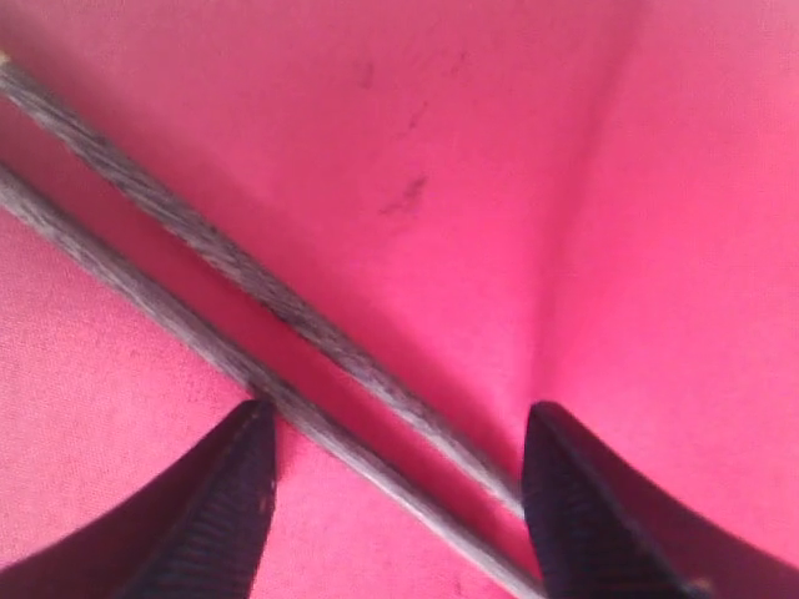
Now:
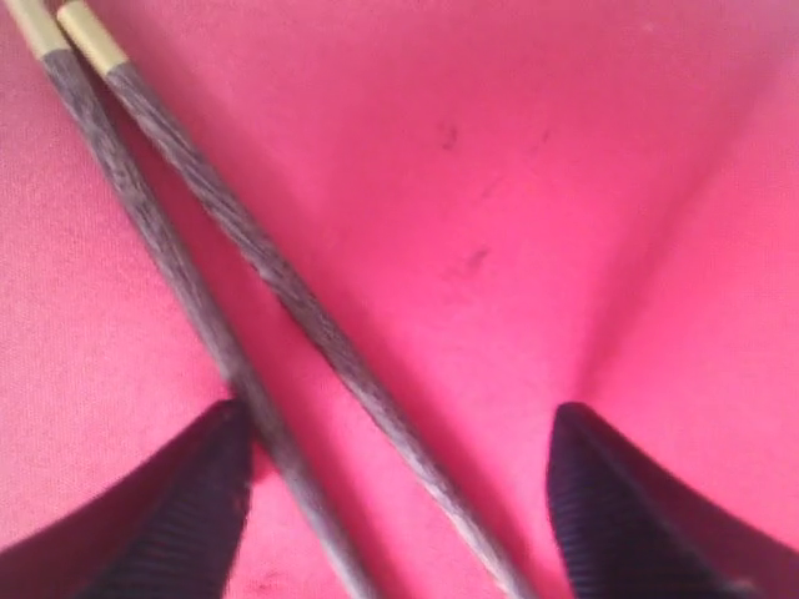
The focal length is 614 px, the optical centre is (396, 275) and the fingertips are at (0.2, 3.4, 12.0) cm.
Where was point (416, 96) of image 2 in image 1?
[329, 41]
